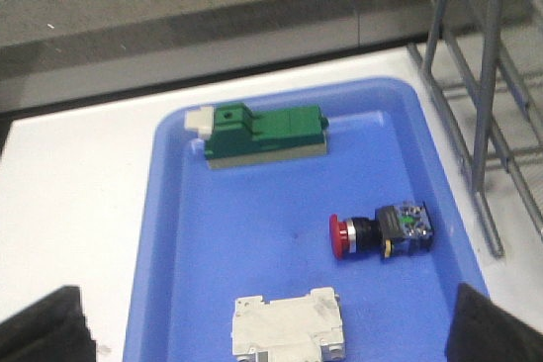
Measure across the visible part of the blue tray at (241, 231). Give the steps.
Real size ≈ 25.6 cm
Opposite edges: (134, 279), (468, 242)
Apparent size = sqrt((468 - 134)^2 + (279 - 242)^2) = 336 px
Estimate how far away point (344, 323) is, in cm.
36.4
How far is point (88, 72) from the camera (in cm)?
54.8
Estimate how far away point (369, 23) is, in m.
0.528
